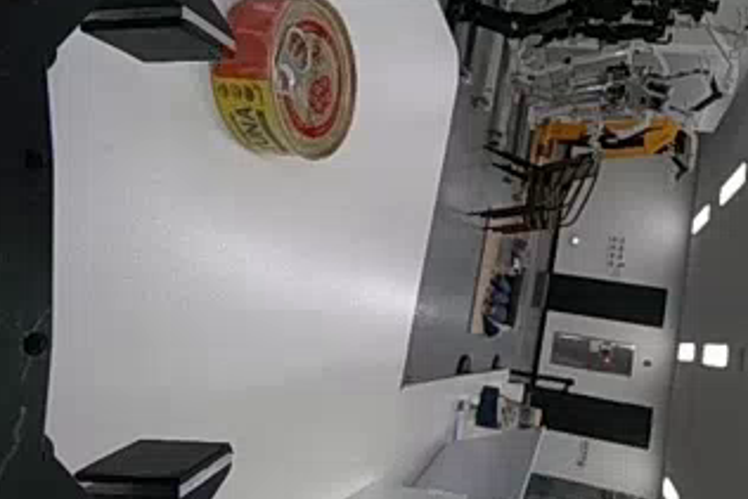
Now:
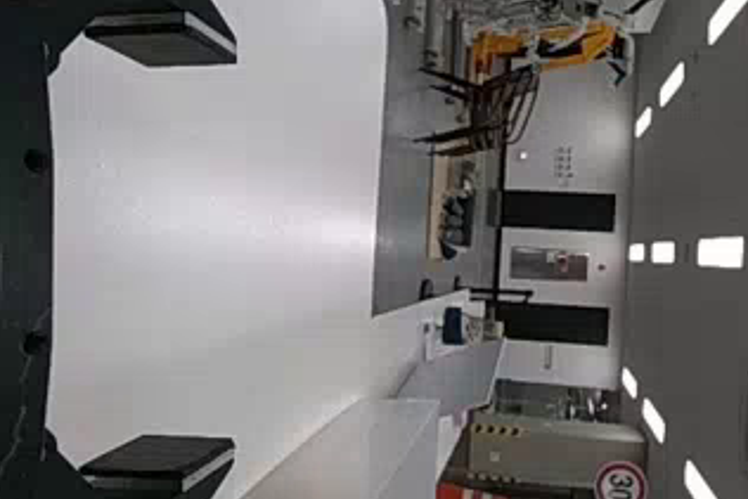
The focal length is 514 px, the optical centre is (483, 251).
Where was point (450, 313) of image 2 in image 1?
[487, 393]
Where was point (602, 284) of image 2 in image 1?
[647, 382]
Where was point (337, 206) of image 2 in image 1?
[380, 255]
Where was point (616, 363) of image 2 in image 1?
[657, 470]
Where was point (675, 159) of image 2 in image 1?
[734, 259]
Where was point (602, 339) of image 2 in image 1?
[643, 441]
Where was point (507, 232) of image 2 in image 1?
[552, 316]
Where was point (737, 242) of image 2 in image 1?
out of view
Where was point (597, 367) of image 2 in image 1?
[636, 472]
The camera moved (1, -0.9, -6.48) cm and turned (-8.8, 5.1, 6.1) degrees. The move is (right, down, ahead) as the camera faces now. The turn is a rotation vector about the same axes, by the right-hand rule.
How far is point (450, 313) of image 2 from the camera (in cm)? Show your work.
Match in image 1: (487, 393)
Lens distortion: small
Corrected for the turn = (487, 393) rotated by (8.8, -5.1, -6.1) degrees = (452, 312)
Disparity in x = 452 - 450 = 2 px, too small to triangulate
Estimated depth: about 161.8 cm
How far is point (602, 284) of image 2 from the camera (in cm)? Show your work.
Match in image 1: (647, 382)
Lens distortion: small
Corrected for the turn = (647, 382) rotated by (8.8, -5.1, -6.1) degrees = (603, 284)
Disparity in x = 603 - 602 = 1 px, too small to triangulate
Estimated depth: about 1040.6 cm
